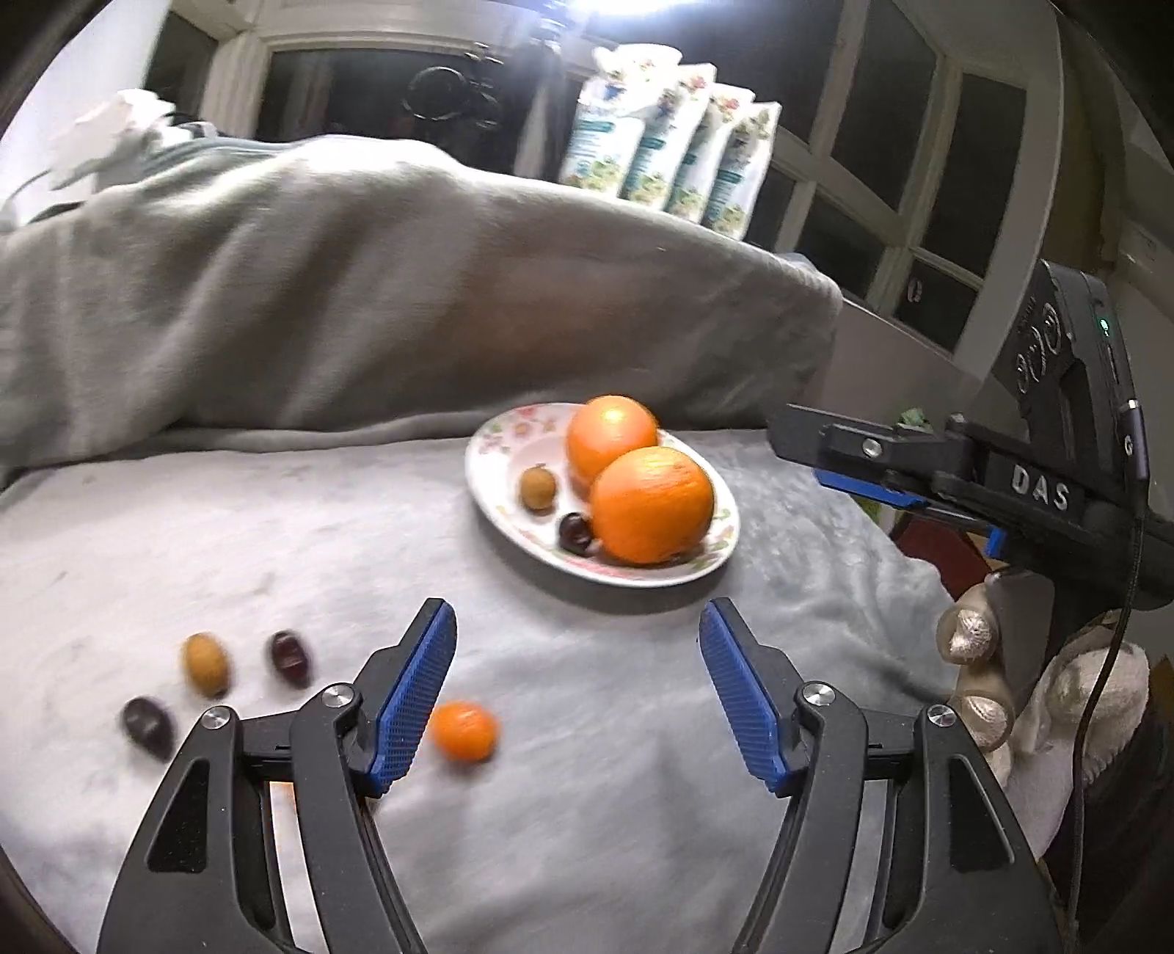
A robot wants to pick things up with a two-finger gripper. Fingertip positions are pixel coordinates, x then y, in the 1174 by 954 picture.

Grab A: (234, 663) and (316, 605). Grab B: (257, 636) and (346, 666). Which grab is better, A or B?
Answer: B

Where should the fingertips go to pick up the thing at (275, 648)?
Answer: [[256, 684], [330, 647]]

